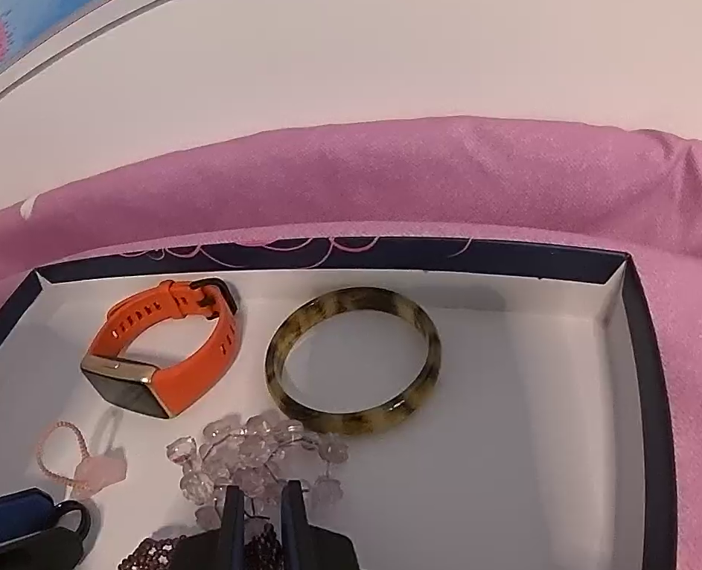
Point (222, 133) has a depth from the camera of 252 mm.
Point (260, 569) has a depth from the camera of 104 mm.
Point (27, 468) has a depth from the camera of 149 mm.
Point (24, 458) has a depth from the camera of 154 mm.
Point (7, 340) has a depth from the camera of 204 mm.
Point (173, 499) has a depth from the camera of 130 mm.
